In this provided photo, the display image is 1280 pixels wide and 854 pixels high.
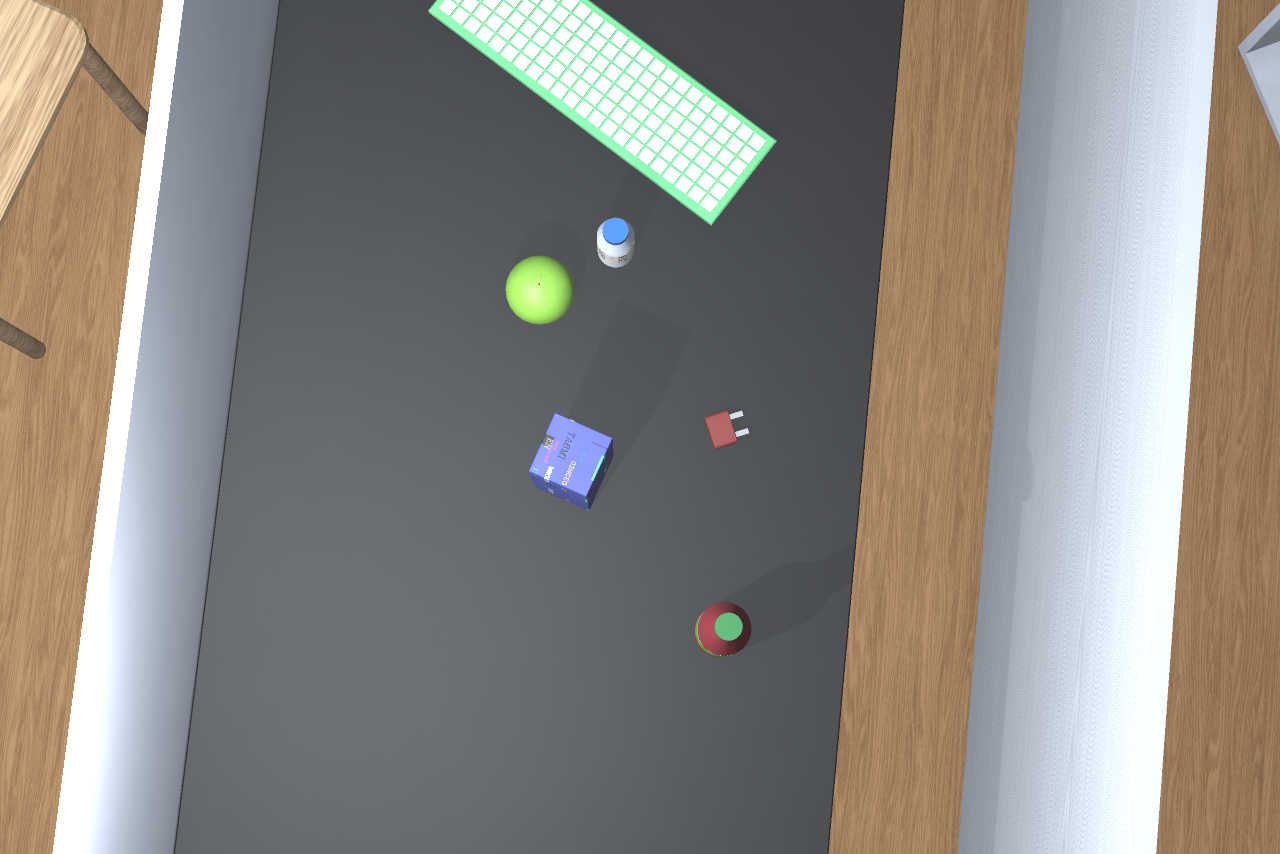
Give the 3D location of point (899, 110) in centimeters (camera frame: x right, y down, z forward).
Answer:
(39.8, -48.5, 338.9)

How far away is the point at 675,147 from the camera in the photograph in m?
2.669

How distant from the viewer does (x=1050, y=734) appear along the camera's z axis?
2.647 m

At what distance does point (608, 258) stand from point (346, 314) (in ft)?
1.064

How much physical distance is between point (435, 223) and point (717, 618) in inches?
24.73

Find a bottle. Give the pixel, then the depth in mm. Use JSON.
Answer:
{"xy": [722, 629], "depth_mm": 2387}

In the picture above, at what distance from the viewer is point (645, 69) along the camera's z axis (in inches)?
105.56

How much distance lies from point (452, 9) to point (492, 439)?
52.6cm

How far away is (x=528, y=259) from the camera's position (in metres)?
2.609

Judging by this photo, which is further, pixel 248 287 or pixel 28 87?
pixel 28 87

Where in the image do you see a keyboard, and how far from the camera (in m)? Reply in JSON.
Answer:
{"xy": [618, 93], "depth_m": 2.675}

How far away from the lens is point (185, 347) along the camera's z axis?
2.380 meters

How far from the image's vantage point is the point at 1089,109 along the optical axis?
2.804 metres

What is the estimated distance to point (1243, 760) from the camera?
10.754ft

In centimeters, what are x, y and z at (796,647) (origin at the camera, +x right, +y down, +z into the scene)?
(18.5, 26.1, 261.5)

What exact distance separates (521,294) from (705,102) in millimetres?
333

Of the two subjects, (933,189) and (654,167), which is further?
(933,189)

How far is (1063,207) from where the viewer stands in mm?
2920

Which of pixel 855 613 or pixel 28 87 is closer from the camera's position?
pixel 28 87
